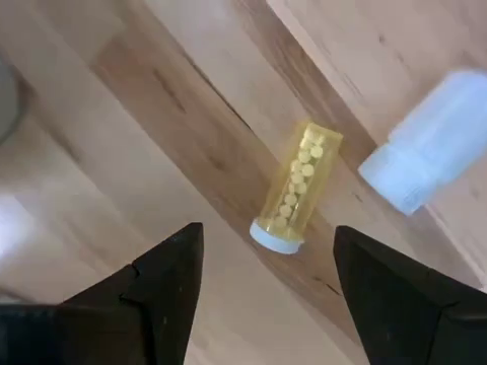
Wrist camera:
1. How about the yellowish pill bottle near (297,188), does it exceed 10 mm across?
yep
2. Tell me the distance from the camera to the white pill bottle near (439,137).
around 147 mm
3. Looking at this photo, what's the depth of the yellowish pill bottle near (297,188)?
around 181 mm
